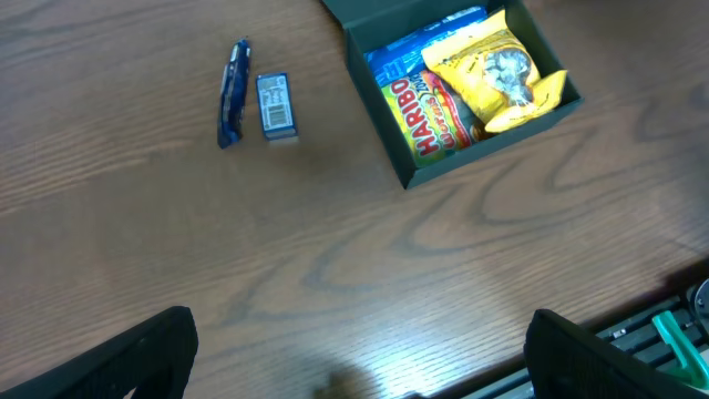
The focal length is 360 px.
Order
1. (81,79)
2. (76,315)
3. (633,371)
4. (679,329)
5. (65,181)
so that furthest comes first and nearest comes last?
(81,79) → (65,181) → (76,315) → (679,329) → (633,371)

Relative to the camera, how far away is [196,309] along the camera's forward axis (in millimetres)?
408

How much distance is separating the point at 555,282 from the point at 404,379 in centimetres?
20.5

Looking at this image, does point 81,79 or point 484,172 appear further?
point 81,79

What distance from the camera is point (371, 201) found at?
1.423ft

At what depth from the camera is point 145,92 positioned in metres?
0.466

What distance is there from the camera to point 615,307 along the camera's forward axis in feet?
1.331

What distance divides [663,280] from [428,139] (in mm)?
317

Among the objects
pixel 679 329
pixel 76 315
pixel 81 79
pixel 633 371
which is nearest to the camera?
pixel 633 371

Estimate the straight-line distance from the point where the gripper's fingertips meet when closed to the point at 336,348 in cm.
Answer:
33.1

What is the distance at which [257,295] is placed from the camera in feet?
1.349

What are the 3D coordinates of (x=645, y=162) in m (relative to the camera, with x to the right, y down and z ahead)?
(0.358, -0.047, 0.442)

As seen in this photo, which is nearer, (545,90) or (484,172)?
(545,90)

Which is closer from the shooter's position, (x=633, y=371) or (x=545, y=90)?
(x=633, y=371)

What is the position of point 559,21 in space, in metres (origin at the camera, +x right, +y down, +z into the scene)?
(0.276, -0.242, 0.484)

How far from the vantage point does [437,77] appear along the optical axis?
440 mm

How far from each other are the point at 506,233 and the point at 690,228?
221 millimetres

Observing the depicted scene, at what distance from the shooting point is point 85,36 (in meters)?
0.485

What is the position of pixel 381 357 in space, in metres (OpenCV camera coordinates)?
(0.027, 0.174, 0.396)

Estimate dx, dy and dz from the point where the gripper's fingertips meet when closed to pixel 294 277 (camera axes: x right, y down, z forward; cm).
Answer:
(-7.2, 5.6, 32.0)

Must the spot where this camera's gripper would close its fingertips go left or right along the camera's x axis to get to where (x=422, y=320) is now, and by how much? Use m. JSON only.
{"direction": "right", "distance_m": 0.075}

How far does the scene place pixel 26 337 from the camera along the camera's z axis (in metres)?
0.403

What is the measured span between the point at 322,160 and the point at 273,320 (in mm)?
197

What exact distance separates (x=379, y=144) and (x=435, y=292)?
0.188 metres

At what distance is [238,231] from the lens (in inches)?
16.80

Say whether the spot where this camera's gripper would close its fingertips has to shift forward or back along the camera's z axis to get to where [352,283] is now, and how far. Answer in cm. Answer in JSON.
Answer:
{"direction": "forward", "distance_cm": 31.8}

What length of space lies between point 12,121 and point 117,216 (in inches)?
7.80
